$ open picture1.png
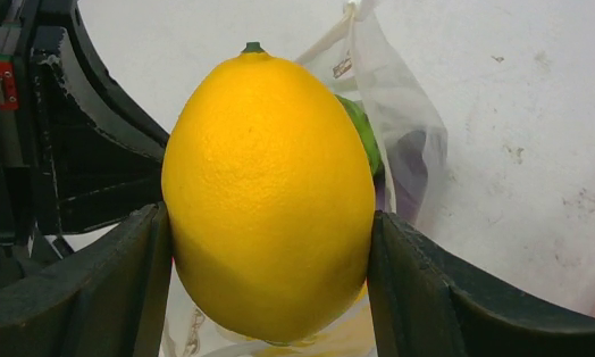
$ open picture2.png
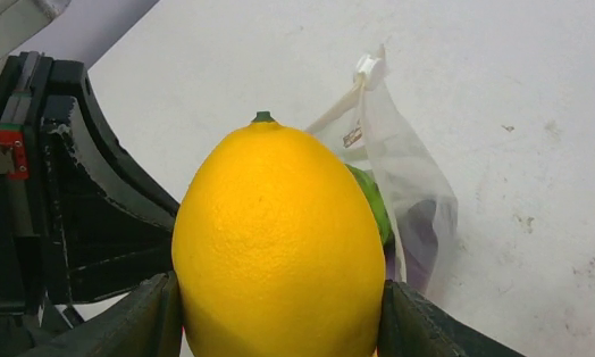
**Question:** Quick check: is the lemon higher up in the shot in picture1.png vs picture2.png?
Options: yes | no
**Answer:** yes

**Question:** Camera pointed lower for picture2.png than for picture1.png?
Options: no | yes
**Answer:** no

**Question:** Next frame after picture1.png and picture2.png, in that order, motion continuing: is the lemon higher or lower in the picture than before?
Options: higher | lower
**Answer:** lower

